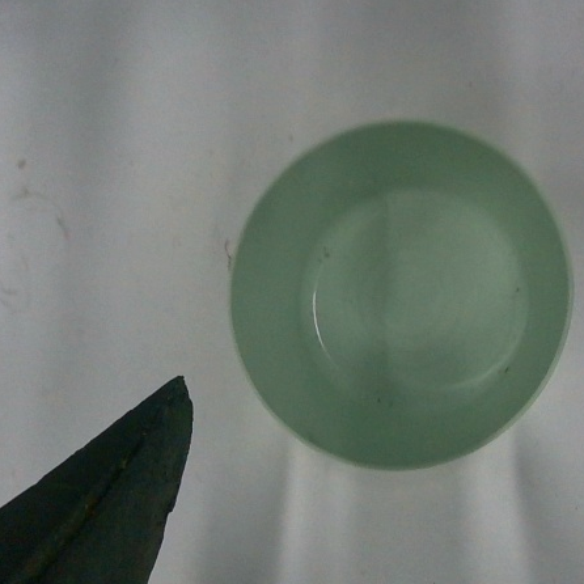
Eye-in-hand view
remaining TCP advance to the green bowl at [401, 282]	11.5 cm.
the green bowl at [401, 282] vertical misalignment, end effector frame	Down by 4.2 cm.
